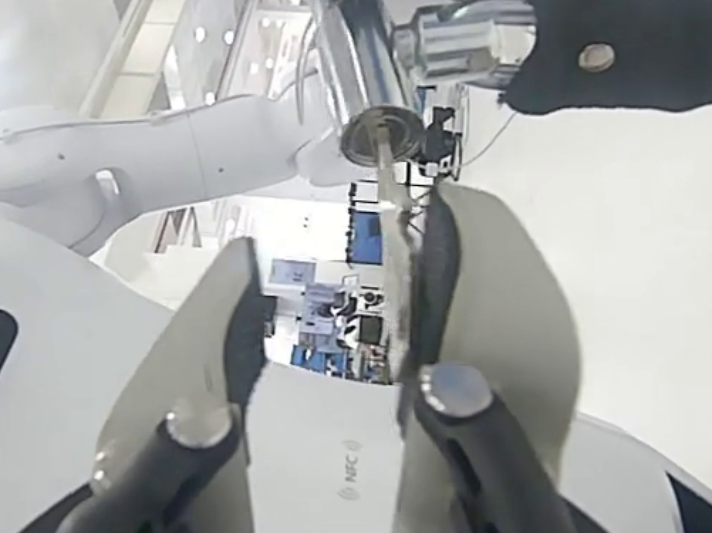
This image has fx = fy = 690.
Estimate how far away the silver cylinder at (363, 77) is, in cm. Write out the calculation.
Actual span ≈ 1.7 cm
Edge pixels: (325, 87), (398, 69)
Apparent span = √((398 - 325)² + (87 - 69)²) = 75 px
Depth = focal length · actual span / apparent span = 690 · 1.7 / 75 = 15.6 cm
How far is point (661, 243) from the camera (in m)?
1.730
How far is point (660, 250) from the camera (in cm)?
173.4
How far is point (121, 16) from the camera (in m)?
5.631
